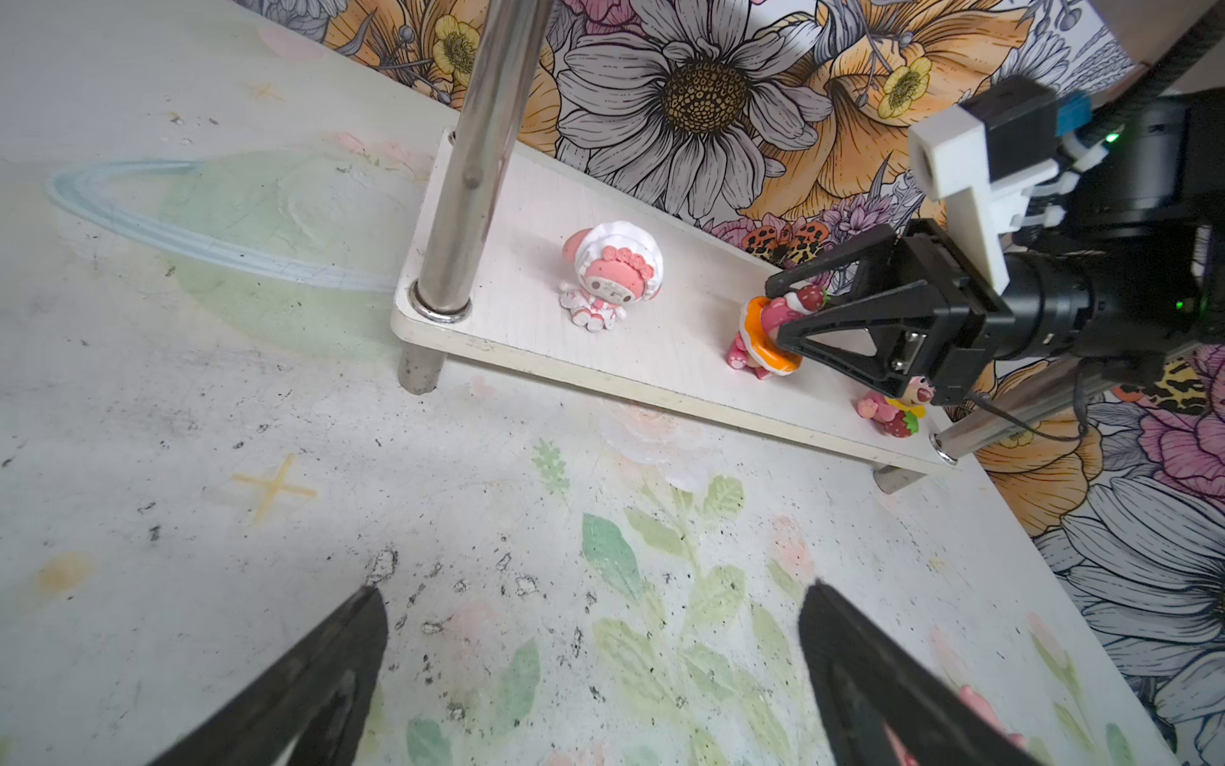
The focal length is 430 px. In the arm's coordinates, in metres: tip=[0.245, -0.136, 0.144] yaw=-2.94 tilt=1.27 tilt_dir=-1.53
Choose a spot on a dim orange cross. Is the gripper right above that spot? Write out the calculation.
Dim orange cross: pixel (274, 485)
Spot straight below the gripper: (444, 711)
Error right in the image ≈ -0.094 m
Error up in the image ≈ 0.072 m
Image right, in the arm's axes = (cos(yaw), sin(yaw)) = (cos(-2.94), sin(-2.94)) = (-0.980, -0.200)
Image up, in the arm's axes = (-sin(yaw), cos(yaw)) = (0.200, -0.980)
Move = error right × image right + error up × image up = -0.094 × (-0.980, -0.200) + 0.072 × (0.200, -0.980) = (0.107, -0.052) m
New position = tip + move = (0.245, -0.136) + (0.107, -0.052) = (0.352, -0.188) m
Distance to move = √(0.107² + (-0.052)²) = 0.119 m
Lined up (within 0.02 m)? 0.119 ≥ 0.02, so no
